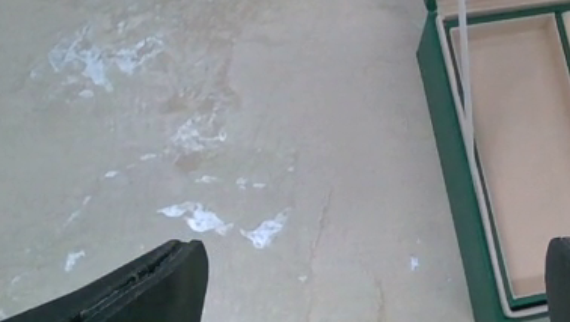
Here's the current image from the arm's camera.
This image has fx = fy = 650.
Input: Judging by depth only, is the spot at (23, 106) nearer to the viewer than the spot at (448, 0)? Write 1 for yes and 0 for no.
Output: 0
Input: What's the depth to the spot at (65, 188)? Measure in mm.
Output: 400
Input: What depth does the camera see the spot at (116, 82) at? Measure in mm.
Output: 413
Input: How far apart, point to point, are the spot at (23, 106) and the spot at (379, 298)? Measure in mm.
Output: 238
Input: How far away from the viewer does the spot at (379, 298) sit? Measure in mm.
Output: 368
Input: The spot at (174, 112) — depth? Measure in mm.
Output: 405
